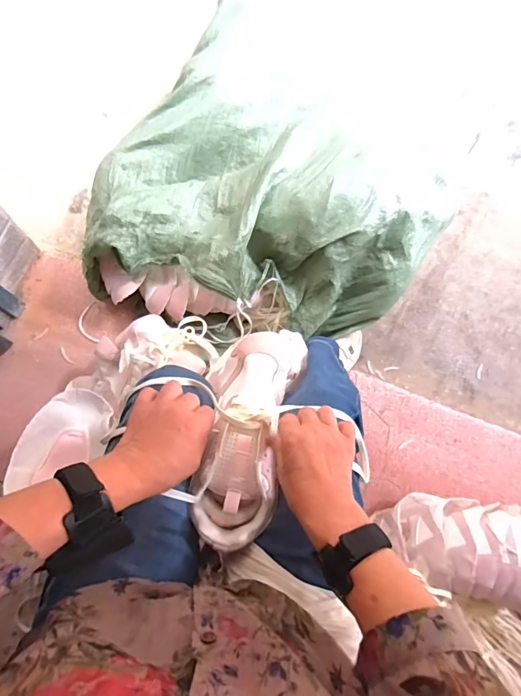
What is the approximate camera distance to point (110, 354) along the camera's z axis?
78.9cm

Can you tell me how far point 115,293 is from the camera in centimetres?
87.8

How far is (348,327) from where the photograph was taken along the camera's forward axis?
90.2cm

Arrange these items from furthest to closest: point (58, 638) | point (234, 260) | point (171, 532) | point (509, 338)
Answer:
1. point (509, 338)
2. point (234, 260)
3. point (171, 532)
4. point (58, 638)

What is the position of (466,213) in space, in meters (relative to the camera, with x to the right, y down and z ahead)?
(0.567, -0.371, 1.156)

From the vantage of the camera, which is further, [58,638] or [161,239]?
[161,239]

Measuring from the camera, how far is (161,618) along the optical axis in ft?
1.183

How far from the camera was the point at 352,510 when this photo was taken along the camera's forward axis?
361 millimetres

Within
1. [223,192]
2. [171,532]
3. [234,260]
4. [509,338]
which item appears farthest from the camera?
[509,338]

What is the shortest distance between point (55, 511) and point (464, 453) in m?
0.864

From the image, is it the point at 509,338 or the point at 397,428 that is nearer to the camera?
the point at 397,428

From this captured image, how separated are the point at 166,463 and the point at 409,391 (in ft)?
2.428

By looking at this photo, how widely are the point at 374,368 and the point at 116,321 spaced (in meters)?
0.611

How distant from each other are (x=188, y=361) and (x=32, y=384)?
44.8 centimetres

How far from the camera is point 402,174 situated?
0.787 meters

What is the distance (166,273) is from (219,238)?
0.143 meters

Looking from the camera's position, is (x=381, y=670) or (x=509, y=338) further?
(x=509, y=338)

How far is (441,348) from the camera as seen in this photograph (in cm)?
100.9

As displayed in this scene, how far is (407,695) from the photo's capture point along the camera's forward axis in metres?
0.267

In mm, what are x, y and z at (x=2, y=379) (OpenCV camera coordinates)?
(-564, 70, 917)

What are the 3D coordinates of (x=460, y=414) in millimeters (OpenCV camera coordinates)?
(456, 151, 955)

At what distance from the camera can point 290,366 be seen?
0.544 meters

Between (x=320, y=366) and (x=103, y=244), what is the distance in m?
0.473
